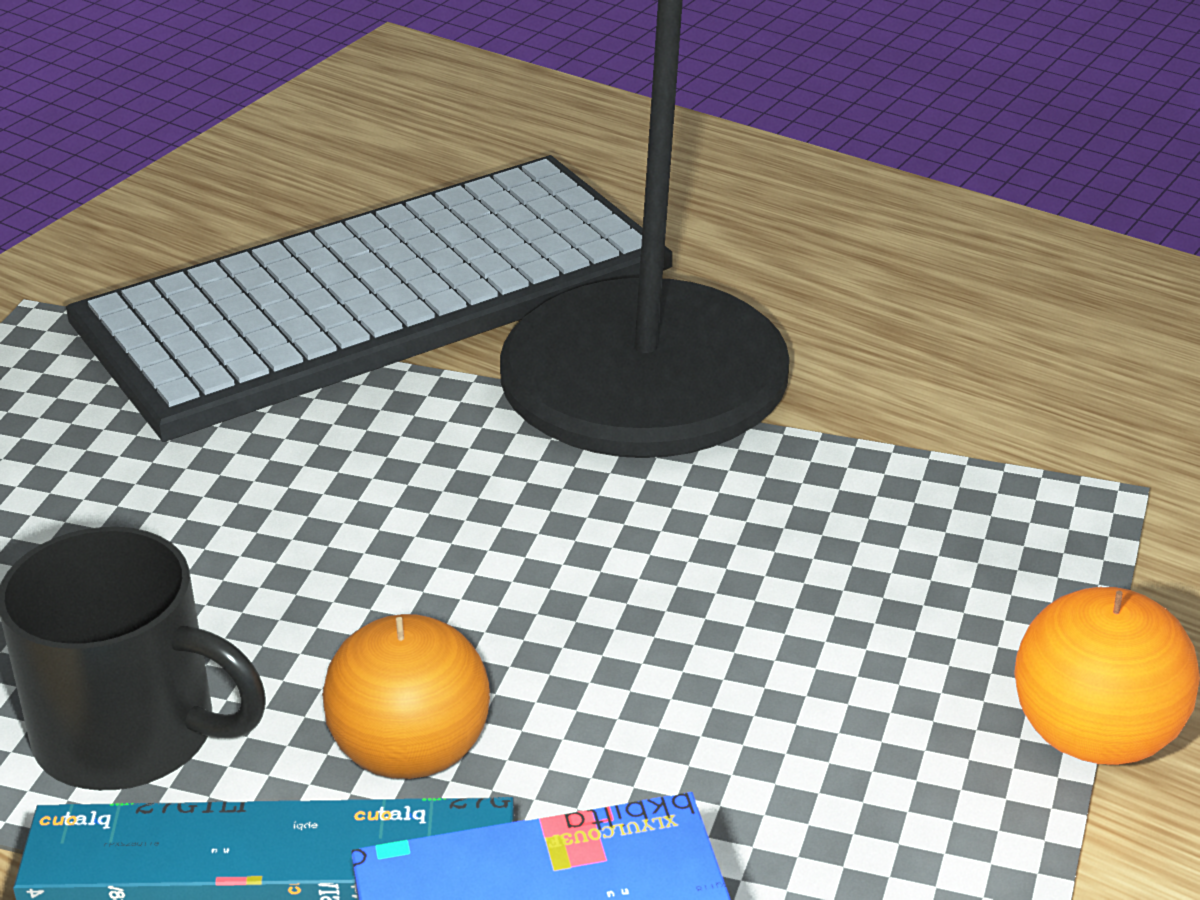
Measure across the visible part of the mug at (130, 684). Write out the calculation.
Actual size ~ 10.8 cm
Opposite edges: (54, 538), (175, 770)
Apparent size = sqrt((175 - 54)**2 + (770 - 538)**2) = 262 px
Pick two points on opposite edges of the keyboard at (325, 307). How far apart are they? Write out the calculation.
Actual size ~ 30.2 cm
Opposite edges: (110, 374), (626, 215)
Apparent size = sqrt((626 - 110)**2 + (374 - 215)**2) = 540 px
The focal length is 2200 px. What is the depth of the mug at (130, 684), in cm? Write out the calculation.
Depth = focal length * actual size / apparent size = 2200 * 10.8 / 262 = 90.7 cm
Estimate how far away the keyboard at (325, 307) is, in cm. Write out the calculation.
Depth = focal length * actual size / apparent size = 2200 * 30.2 / 540 = 123.0 cm
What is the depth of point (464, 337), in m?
1.158
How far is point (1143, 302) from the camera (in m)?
1.183
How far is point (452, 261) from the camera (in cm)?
119.3
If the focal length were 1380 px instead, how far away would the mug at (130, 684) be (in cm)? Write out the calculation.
Depth = focal length * actual size / apparent size = 1380 * 10.8 / 262 = 56.9 cm
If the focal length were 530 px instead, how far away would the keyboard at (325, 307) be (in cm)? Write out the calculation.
Depth = focal length * actual size / apparent size = 530 * 30.2 / 540 = 29.6 cm
